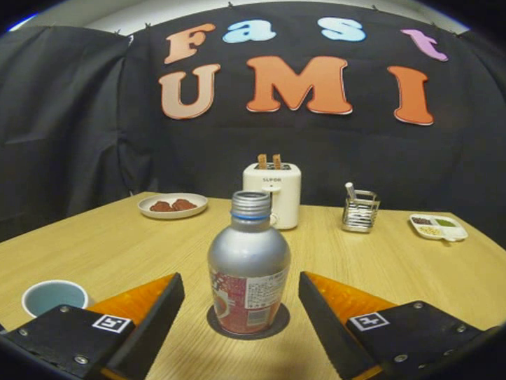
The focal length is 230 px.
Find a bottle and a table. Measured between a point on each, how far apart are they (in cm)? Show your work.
Bottle: at (248, 264), depth ≈ 16.9 cm
Table: at (411, 273), depth ≈ 28.4 cm
Offset across the image ≈ 32.4 cm
Depth offset = 28.4 − 16.9 = 11.5 cm
Straight-line distance = √(offset across the image² + depth offset²) = √(32.4² + 11.5²) = 34.4 cm
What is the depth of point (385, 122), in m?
0.618
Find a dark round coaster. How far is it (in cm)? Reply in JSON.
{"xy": [213, 321], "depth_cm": 23.8}
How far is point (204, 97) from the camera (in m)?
0.864
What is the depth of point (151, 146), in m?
1.015
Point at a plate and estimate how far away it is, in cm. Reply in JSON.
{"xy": [173, 205], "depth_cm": 68.9}
